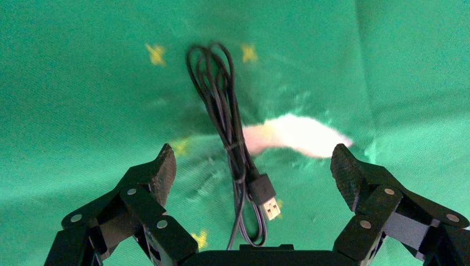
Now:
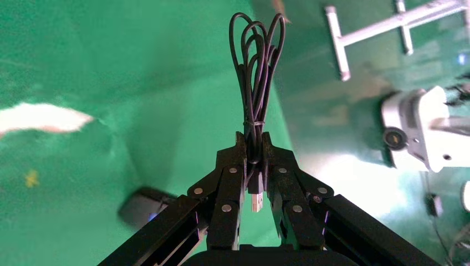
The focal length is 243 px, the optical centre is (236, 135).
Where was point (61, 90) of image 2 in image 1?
[328, 103]
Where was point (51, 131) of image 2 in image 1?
[307, 154]
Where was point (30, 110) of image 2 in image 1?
[294, 123]
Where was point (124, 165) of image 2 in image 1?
hidden
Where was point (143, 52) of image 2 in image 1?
[427, 63]
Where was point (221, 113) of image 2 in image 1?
out of view
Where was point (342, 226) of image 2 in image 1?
on the gripper
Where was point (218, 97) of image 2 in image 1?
out of view
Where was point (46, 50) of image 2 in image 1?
[324, 49]
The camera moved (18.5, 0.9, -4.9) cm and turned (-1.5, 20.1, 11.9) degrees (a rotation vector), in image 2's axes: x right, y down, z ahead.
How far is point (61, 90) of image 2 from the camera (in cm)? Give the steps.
Match in image 1: (328, 103)
Lens distortion: small
Corrected for the turn = (328, 103) rotated by (1.5, -20.1, -11.9) degrees = (231, 90)
Disparity in x = 231 − 61 = 170 px
Pixels from centre = 231 − 236 = -5 px
Depth = (focal length × move right − pixels from centre × move ahead) / disparity = (243 × 18.5 − (-5) × (-4.9)) / 170 = (4495.5 − 24.5) / 170 = 4471 / 170 = 26.3 cm
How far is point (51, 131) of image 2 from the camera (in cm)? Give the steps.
Match in image 1: (307, 154)
Lens distortion: small
Corrected for the turn = (307, 154) rotated by (1.5, -20.1, -11.9) degrees = (222, 141)
Disparity in x = 222 − 51 = 171 px
Pixels from centre = 222 − 236 = -14 px
Depth = (focal length × move right − pixels from centre × move ahead) / disparity = (243 × 18.5 − (-14) × (-4.9)) / 171 = (4495.5 − 68.6) / 171 = 4426.9 / 171 = 25.9 cm
